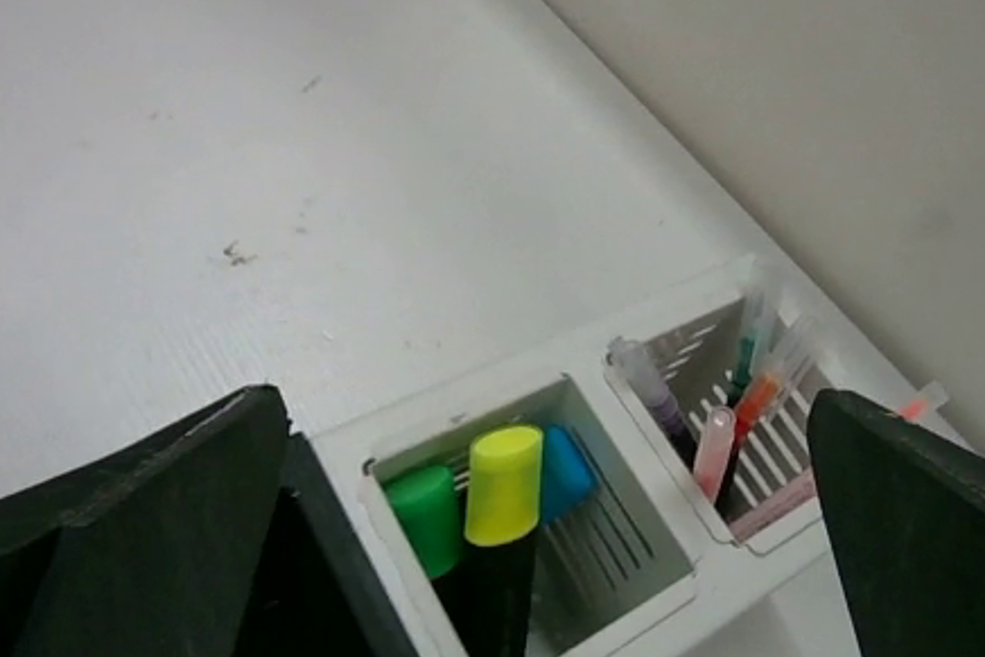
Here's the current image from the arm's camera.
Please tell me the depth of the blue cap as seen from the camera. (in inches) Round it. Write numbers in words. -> twelve inches
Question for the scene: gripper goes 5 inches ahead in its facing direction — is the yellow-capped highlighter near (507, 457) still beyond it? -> no
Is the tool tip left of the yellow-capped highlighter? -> no
